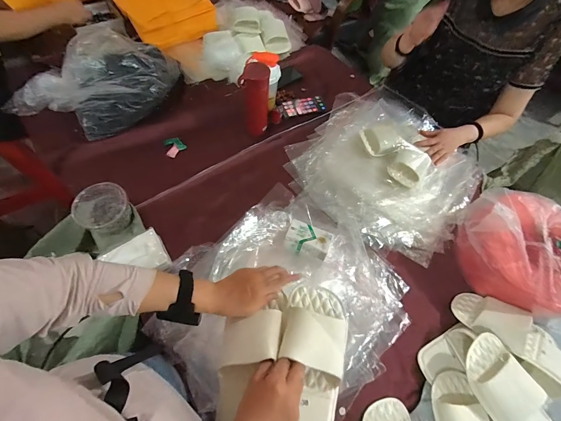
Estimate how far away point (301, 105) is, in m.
0.964
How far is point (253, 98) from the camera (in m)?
0.777
